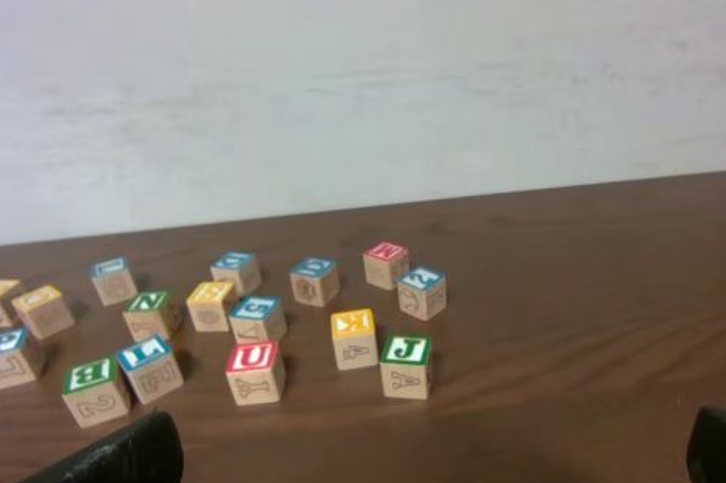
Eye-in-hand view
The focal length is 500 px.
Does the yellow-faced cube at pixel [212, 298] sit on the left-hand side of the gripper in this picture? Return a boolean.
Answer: true
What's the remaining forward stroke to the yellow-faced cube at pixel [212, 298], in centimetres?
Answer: approximately 28.2 cm
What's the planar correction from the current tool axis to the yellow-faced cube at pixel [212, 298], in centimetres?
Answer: 17.2 cm to the left, then 11.1 cm down
